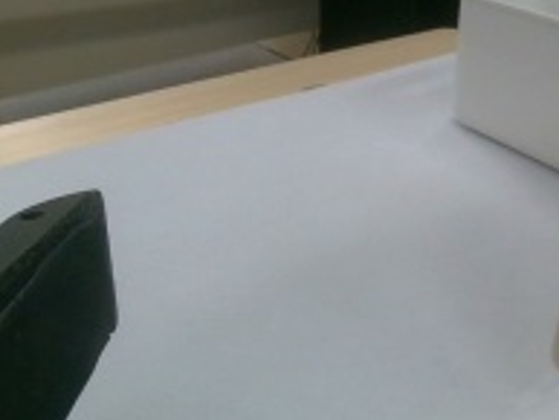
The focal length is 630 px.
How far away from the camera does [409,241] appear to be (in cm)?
31.9

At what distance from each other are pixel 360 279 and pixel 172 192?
122 mm

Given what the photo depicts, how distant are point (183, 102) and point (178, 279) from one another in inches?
9.18

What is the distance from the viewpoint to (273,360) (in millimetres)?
254

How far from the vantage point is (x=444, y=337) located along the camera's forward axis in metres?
0.264

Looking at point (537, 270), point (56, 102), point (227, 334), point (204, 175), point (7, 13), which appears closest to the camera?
point (227, 334)

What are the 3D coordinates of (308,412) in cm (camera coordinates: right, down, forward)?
(1.1, 7.4, 23.4)

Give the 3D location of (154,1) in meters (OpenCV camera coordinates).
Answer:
(-0.303, -0.514, 1.552)

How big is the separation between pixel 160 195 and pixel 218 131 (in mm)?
80

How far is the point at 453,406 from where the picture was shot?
23.4 centimetres

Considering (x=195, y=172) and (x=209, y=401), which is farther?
(x=195, y=172)

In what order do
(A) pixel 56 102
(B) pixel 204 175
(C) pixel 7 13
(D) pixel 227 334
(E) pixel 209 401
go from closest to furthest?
(E) pixel 209 401 < (D) pixel 227 334 < (B) pixel 204 175 < (C) pixel 7 13 < (A) pixel 56 102

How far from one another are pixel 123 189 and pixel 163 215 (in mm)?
36

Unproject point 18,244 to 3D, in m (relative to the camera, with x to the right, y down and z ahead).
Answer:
(-0.031, 0.004, 0.078)

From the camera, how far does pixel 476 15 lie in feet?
1.232

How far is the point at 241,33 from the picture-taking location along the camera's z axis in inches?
68.47

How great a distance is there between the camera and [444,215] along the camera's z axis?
0.339 metres

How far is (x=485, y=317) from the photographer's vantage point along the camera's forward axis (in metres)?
0.274

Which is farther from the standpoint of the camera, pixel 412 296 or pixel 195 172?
pixel 195 172

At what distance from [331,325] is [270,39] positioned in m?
1.632

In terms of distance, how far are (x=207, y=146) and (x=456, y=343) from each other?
0.206 m

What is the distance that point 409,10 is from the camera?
1.460 meters

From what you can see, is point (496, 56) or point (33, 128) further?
point (33, 128)
